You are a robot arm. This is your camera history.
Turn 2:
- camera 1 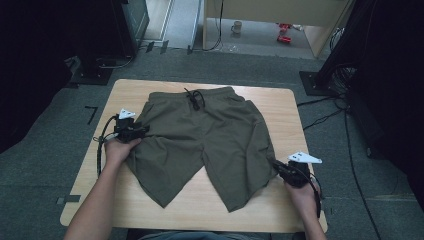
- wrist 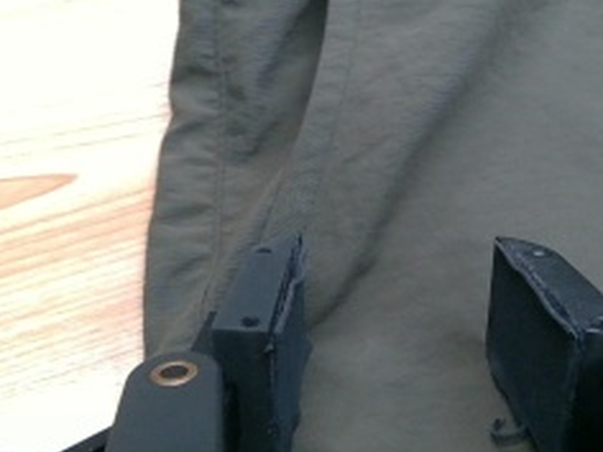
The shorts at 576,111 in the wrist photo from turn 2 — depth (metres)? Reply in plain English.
Estimated at 0.136 meters.
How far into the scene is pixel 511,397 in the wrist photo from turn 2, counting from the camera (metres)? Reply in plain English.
About 0.084 meters.
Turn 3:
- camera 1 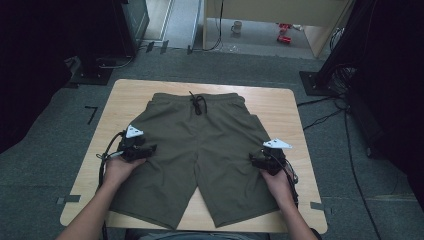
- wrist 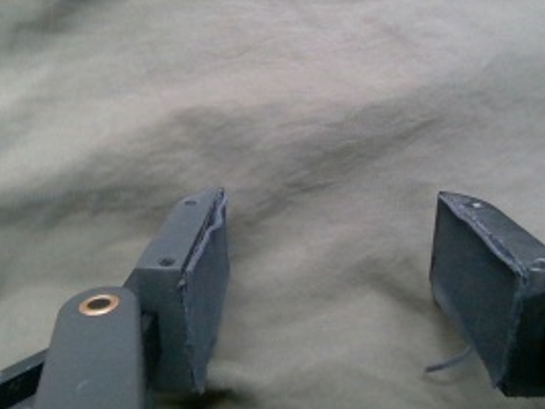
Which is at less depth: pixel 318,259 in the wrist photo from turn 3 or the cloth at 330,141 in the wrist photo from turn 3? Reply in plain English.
Pixel 318,259 in the wrist photo from turn 3, it seems.
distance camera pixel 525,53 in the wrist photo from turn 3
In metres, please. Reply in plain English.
About 0.149 meters.
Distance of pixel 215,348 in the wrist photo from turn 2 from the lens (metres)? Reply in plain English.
Around 0.072 meters.
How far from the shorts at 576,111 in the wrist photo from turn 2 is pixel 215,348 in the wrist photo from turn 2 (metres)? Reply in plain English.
Best guess: 0.112 meters.
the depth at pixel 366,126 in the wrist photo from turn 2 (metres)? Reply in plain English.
It's roughly 0.121 meters from the lens.
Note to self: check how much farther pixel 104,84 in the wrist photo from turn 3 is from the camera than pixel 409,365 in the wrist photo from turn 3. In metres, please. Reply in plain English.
My estimate is 0.056 meters.
